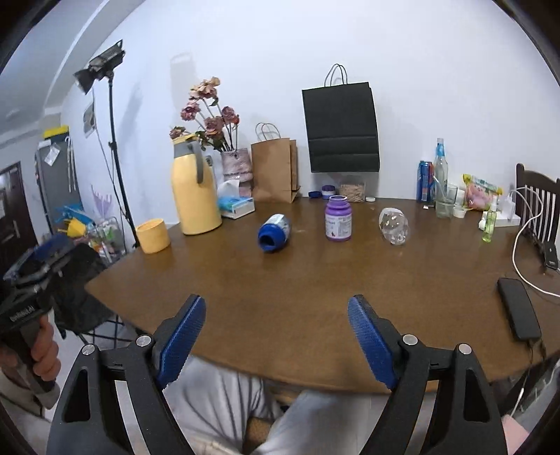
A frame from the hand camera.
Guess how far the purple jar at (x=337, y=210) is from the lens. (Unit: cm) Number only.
46.8
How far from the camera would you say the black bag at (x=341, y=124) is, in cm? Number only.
64.2
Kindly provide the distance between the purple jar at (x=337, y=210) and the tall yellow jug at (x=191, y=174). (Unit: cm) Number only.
41.6
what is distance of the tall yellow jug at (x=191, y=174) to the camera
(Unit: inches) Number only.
22.6
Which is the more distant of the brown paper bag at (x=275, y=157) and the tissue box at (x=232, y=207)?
brown paper bag
